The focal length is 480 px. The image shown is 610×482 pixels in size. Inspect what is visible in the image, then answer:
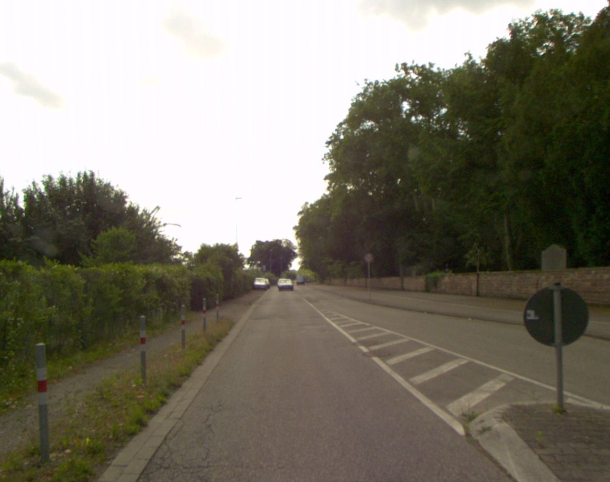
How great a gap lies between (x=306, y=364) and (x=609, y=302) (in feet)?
49.7

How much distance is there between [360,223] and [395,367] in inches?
1807

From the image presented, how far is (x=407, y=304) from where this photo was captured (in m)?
24.6

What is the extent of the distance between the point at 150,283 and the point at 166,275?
1.55m

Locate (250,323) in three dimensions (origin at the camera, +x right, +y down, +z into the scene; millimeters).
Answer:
(-2077, 3087, 17494)

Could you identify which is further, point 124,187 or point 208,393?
point 124,187

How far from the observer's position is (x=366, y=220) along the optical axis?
163ft

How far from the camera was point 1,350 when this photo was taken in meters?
6.78

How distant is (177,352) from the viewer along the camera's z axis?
10.2 metres

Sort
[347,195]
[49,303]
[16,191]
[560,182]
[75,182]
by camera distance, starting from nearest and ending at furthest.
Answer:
[49,303] < [560,182] < [16,191] < [75,182] < [347,195]

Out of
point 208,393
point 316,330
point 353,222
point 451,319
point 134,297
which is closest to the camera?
point 208,393

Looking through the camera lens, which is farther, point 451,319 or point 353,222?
point 353,222

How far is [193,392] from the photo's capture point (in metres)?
6.98

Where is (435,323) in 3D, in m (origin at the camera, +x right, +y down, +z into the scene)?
(4.21, 2.72, 15.60)

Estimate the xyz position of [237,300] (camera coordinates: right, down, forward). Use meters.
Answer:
(-4.88, 4.28, 33.57)

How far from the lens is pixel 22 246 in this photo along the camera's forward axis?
20.1 meters

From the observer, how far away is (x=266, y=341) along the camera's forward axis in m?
12.4

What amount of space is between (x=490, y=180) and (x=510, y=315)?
1027cm

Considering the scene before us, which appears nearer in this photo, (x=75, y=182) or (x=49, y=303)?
(x=49, y=303)

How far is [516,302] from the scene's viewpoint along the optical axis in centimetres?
2412

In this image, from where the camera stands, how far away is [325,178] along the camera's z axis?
73.9 metres

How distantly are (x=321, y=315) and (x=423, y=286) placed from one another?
22.1 meters

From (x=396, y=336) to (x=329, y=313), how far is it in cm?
807
